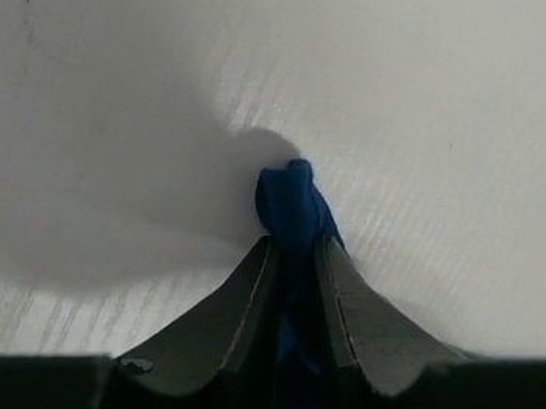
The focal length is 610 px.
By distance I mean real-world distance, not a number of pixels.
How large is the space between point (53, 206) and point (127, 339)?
3.8cm

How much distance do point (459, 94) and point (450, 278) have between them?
55mm

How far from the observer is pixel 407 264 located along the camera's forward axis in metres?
0.169

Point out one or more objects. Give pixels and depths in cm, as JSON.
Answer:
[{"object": "counter", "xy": [503, 27], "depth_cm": 15.0}, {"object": "navy tee", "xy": [297, 199], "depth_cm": 13.7}]

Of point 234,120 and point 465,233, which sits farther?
point 465,233

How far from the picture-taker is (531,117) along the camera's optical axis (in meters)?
0.165

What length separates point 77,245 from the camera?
0.438ft

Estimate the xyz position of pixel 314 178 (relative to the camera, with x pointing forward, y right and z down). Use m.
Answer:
(0.147, 0.010, -0.006)

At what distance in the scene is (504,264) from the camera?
184 millimetres

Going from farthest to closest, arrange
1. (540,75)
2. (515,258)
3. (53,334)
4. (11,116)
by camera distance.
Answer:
(515,258) > (540,75) > (53,334) > (11,116)

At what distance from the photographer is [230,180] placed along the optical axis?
0.140m

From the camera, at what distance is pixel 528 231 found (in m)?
0.182

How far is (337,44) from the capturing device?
5.36 inches

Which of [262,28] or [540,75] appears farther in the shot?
[540,75]

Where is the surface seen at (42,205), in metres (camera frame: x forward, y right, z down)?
(0.128, -0.047, 0.000)

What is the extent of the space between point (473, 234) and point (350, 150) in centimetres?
5.2

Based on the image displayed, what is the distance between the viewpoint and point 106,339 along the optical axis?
0.145 metres
